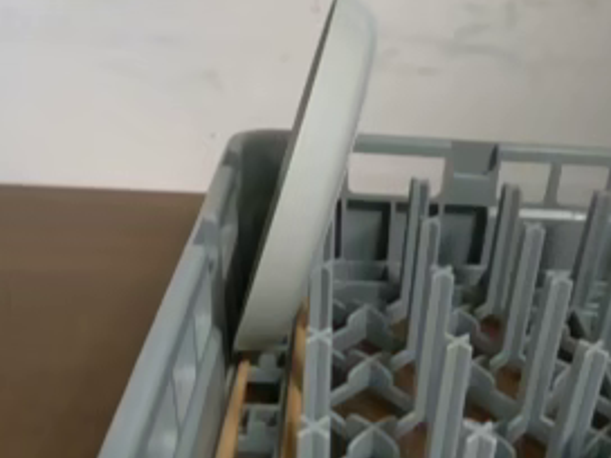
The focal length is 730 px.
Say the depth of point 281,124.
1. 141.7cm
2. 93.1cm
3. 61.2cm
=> 3
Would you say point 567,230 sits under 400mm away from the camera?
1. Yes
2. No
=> 2
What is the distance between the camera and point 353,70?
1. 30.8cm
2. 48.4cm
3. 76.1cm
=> 1
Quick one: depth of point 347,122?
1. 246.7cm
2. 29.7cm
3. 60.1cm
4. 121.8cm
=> 2
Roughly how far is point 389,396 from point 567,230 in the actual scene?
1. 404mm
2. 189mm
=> 2
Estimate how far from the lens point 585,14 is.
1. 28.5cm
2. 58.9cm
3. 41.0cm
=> 2
